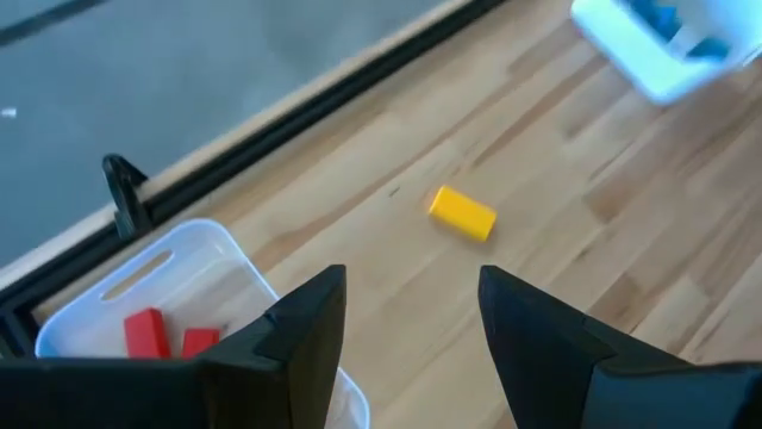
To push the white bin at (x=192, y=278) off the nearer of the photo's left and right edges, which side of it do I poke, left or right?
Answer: right
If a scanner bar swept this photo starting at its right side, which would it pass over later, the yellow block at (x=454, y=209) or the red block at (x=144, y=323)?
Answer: the red block
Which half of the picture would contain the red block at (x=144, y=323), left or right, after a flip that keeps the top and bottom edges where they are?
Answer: right
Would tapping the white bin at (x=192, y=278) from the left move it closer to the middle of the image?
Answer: yes
